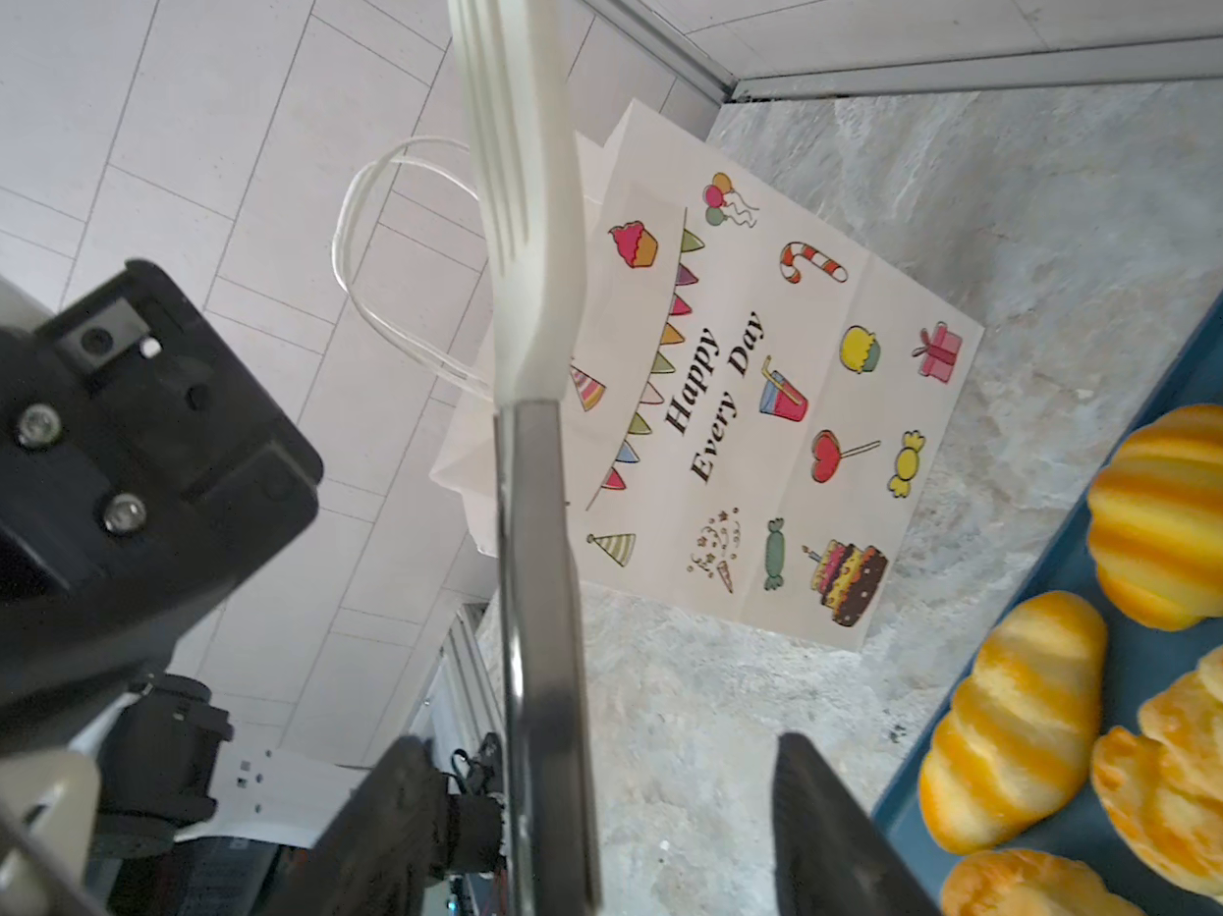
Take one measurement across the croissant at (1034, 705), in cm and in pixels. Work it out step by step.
Real size ≈ 12.8 cm
Opposite edges: (957, 852), (1089, 604)
Apparent size = √((1089 - 957)² + (852 - 604)²) = 281 px
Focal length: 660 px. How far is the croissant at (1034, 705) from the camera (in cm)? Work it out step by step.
Depth = focal length × real size / apparent size = 660 × 12.8 / 281 = 30.1 cm
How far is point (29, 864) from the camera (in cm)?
7.7
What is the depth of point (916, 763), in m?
0.367
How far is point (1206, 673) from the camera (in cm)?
25.4
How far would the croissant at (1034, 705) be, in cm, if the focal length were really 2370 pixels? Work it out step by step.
Depth = focal length × real size / apparent size = 2370 × 12.8 / 281 = 108.0 cm
